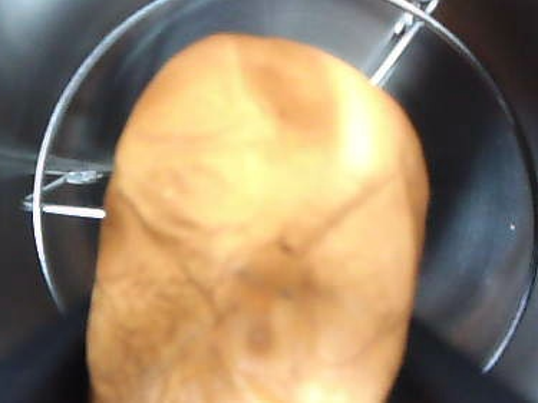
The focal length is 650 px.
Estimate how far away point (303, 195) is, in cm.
9.3
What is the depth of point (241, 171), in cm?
9.4
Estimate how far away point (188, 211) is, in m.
0.093
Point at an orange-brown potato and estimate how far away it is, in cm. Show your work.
Pixel: (263, 288)
Edge pixels: (98, 260), (412, 304)
Apparent size = sqrt((412 - 98)^2 + (304 - 260)^2) = 317 px
True size: about 4.7 cm
Distance = focal length * true size / apparent size = 650 * 4.7 / 317 = 9.6 cm
